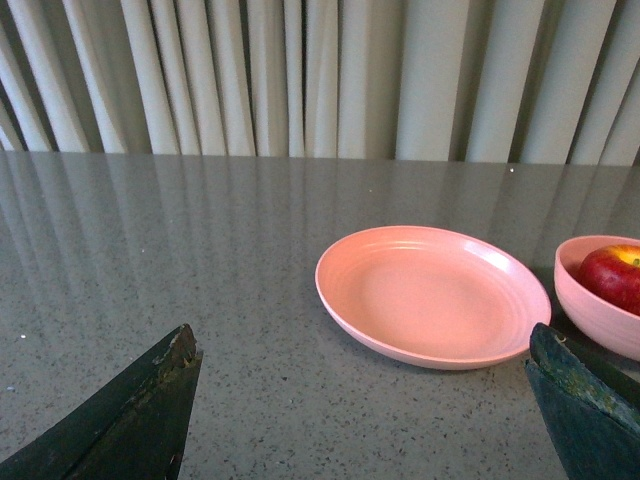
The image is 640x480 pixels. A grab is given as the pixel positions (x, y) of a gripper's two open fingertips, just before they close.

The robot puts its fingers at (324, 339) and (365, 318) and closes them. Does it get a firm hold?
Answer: Yes

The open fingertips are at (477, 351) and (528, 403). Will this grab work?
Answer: Yes

